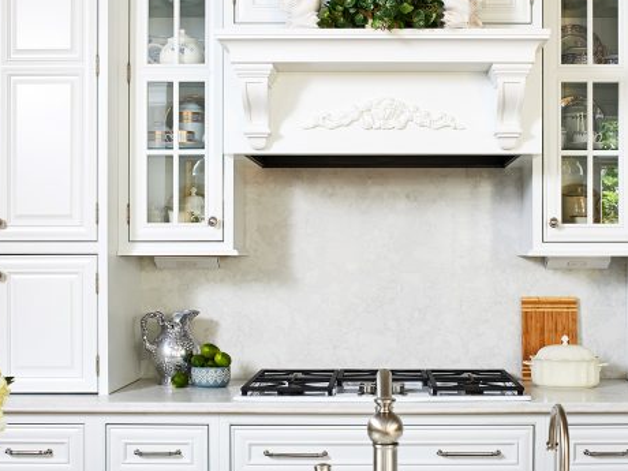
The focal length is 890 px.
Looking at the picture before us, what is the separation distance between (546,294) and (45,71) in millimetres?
1927

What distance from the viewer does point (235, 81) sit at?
3.08 metres

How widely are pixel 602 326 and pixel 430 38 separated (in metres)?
1.28

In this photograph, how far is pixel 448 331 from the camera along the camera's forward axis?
3.34 meters

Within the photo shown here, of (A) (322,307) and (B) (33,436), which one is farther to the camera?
(A) (322,307)

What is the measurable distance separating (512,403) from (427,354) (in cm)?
64

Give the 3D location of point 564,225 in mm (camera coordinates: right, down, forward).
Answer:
(863, -34, 3023)

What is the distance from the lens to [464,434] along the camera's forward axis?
8.97ft

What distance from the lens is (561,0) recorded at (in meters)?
3.08

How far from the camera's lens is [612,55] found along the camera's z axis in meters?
3.06

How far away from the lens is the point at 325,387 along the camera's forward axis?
9.48ft

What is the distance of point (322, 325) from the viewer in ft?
11.1

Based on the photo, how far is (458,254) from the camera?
10.9 feet

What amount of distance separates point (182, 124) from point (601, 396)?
5.55ft

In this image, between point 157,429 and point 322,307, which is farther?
point 322,307

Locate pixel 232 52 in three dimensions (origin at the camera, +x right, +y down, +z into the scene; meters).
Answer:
(-0.26, -0.59, 2.93)

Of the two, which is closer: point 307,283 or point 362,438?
point 362,438

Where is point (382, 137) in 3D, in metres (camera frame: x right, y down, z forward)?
(0.23, -0.33, 3.00)

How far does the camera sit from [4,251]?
3.03 meters

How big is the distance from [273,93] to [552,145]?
966mm

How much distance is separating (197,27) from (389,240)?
3.38 ft
